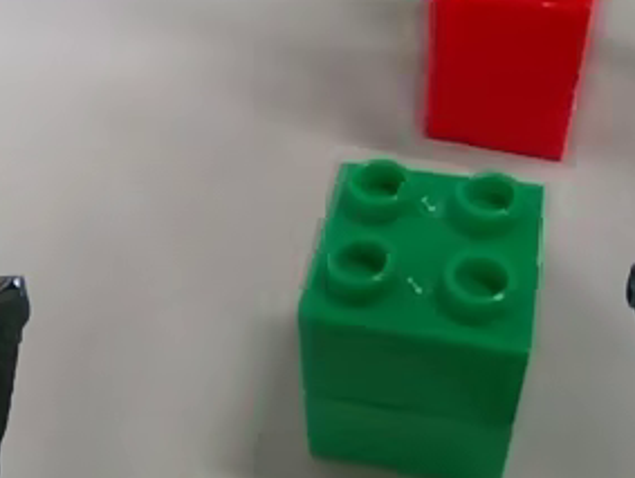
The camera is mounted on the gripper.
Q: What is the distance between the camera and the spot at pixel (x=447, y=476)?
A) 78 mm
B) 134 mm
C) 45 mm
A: B
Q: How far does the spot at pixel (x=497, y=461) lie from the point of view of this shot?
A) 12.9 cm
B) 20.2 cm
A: A
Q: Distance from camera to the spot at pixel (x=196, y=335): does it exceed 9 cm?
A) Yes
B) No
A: A
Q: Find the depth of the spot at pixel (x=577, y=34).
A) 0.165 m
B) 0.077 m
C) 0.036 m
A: A
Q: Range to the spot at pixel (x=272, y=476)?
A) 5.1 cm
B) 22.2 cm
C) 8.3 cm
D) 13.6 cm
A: D
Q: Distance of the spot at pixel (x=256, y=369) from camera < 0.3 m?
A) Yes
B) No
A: A
